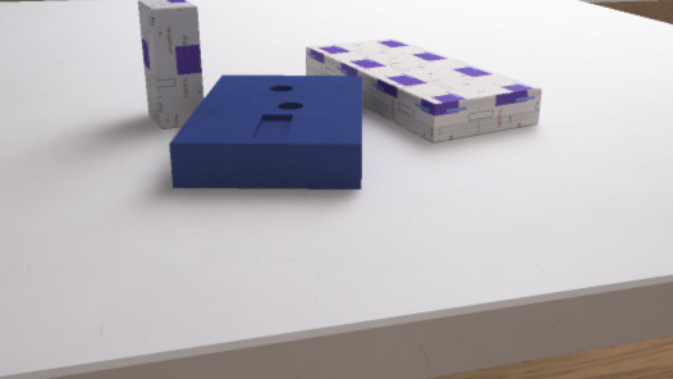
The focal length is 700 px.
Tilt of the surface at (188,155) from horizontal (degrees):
90
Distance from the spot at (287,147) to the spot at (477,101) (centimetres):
13.9
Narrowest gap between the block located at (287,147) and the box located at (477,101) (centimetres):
0.5
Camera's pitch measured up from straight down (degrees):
67
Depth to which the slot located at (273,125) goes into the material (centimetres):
0.4
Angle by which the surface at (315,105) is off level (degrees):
0
